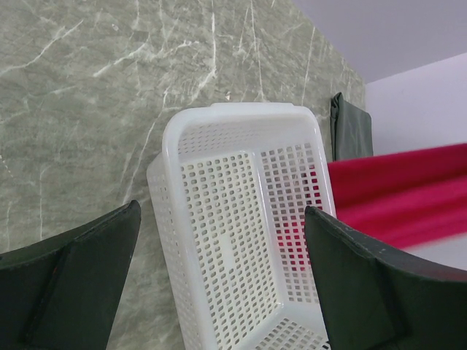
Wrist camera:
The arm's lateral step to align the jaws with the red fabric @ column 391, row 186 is 27.5 cm to the right.
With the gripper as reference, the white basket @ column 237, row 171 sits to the right.
